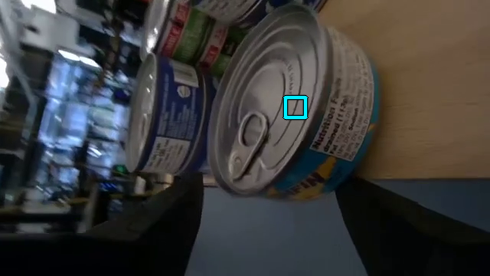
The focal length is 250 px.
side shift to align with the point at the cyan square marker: right 6 millimeters
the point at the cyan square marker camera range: 87 millimeters
